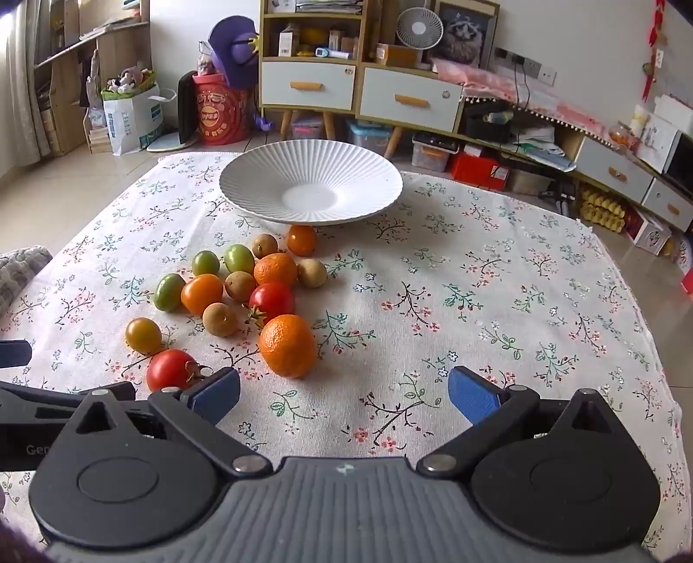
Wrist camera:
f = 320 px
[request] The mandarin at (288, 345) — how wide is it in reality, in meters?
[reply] 0.036 meters
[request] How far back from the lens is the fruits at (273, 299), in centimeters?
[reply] 22.1 centimeters
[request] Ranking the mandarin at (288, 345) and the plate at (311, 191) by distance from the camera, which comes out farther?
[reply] the plate
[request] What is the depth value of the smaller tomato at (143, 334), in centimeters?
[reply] 20.1 centimeters
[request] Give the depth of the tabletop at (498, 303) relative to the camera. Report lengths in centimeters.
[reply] 27.5 centimeters
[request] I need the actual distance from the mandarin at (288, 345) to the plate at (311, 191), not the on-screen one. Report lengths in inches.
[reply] 9.1 inches
